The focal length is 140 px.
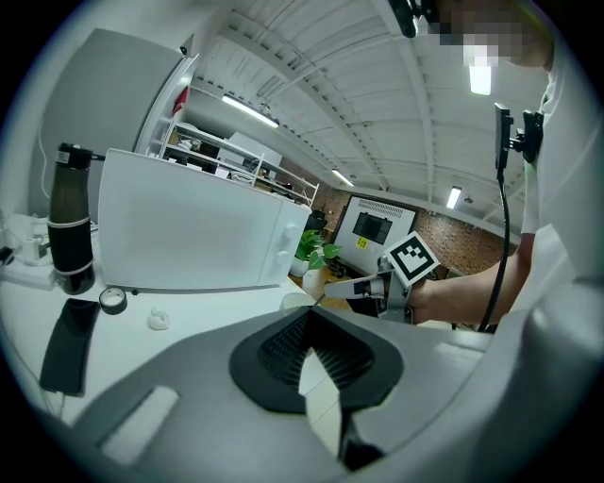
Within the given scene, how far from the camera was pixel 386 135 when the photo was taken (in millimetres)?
2094

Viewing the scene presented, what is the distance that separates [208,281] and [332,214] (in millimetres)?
4588

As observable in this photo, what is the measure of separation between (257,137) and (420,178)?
4302 millimetres

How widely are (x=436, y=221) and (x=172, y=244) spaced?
5195mm

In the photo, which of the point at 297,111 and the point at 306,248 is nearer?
the point at 306,248

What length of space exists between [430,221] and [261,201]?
497.6cm

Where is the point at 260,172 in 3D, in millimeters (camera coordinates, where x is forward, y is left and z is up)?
(2962, 1002, 1539)

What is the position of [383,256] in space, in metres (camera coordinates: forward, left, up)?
(0.255, -0.153, -0.031)

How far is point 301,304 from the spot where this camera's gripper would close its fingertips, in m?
0.15

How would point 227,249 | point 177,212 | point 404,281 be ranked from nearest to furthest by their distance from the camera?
point 404,281, point 177,212, point 227,249

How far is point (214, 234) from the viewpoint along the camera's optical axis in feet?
0.83

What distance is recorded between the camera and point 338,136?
271.9cm

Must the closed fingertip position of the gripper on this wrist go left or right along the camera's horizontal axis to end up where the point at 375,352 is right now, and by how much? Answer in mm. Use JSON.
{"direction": "right", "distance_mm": 22}

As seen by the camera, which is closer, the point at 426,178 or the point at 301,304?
the point at 301,304

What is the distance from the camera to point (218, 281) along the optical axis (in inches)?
11.43

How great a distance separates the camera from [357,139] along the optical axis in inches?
100.61

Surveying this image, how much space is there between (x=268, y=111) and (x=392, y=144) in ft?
8.90

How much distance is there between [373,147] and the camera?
8.748 ft

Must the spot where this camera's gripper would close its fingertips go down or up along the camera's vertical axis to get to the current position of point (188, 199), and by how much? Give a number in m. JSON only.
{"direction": "up", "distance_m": 0.124}

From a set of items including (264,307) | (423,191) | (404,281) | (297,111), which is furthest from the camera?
(423,191)

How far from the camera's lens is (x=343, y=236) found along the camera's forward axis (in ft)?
2.86

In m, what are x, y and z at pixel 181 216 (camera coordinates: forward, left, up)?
(0.202, 0.214, 0.042)

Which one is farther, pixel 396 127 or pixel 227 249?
pixel 396 127

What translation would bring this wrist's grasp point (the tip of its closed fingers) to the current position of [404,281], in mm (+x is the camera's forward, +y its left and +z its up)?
(66, -134, -6)

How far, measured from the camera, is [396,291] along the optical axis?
0.590 ft

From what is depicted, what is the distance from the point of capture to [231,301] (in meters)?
0.30

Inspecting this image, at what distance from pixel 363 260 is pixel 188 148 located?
332.6 cm
